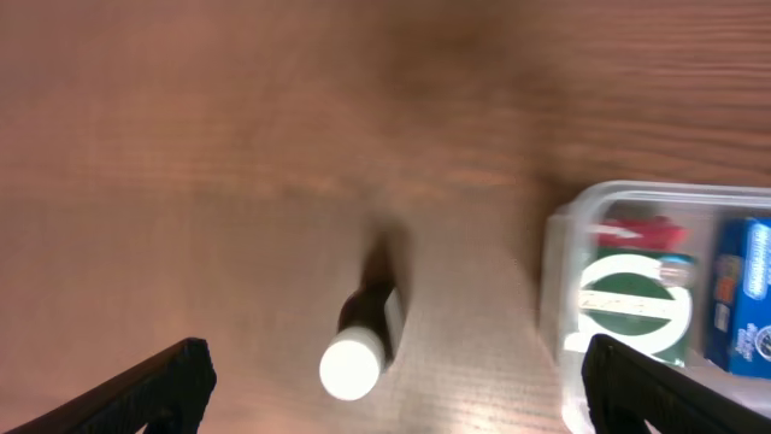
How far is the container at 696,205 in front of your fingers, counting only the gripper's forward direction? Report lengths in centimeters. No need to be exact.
About 18 cm
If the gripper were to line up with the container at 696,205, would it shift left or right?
Right
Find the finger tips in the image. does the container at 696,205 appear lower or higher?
Higher
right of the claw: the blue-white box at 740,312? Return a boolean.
True
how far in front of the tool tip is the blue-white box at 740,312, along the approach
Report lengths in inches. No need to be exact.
About 5 in
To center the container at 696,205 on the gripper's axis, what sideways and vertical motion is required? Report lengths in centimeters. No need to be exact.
Right: 22 cm; down: 4 cm
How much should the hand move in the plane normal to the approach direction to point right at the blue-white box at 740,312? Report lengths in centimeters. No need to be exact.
Right: 22 cm; down: 9 cm
